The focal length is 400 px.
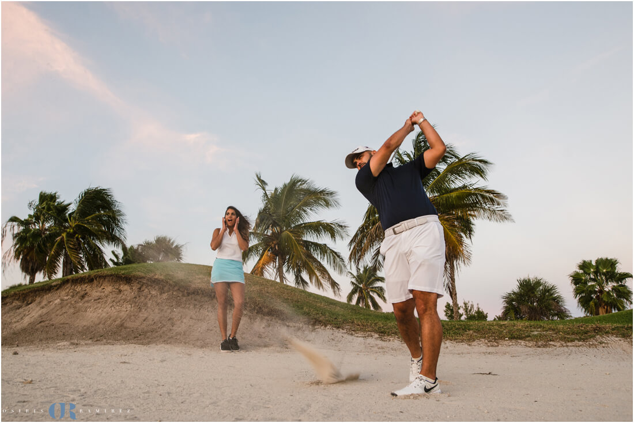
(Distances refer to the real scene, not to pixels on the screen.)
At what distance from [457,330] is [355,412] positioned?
709 centimetres

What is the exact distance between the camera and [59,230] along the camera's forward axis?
24.6m

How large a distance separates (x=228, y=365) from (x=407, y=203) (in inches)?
118

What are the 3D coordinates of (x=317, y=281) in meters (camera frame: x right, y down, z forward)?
(0.02, 3.85, 22.16)

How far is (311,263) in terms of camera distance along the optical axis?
2241 centimetres

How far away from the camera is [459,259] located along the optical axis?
1712 cm

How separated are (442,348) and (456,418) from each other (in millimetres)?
5338

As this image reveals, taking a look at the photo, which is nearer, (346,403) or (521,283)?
(346,403)

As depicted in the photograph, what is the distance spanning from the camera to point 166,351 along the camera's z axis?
19.6 feet

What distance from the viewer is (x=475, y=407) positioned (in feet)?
8.61

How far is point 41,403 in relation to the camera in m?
2.64

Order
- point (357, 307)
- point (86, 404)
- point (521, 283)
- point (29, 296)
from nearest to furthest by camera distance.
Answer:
point (86, 404) → point (29, 296) → point (357, 307) → point (521, 283)

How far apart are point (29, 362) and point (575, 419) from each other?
525cm

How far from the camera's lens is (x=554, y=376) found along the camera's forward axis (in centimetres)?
414

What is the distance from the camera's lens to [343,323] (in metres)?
9.64

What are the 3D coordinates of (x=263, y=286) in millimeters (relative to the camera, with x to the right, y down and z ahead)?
(-1638, 2294, 12383)

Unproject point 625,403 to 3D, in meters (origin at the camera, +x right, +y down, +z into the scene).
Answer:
(2.09, 1.30, 2.73)

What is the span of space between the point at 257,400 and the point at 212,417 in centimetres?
45

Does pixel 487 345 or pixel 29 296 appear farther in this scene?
pixel 29 296

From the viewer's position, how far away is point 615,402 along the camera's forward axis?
2.77 metres

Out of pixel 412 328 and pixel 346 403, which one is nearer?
pixel 346 403

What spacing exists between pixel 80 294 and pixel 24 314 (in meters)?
1.51

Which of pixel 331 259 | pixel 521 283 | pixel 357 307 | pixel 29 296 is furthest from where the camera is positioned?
pixel 521 283
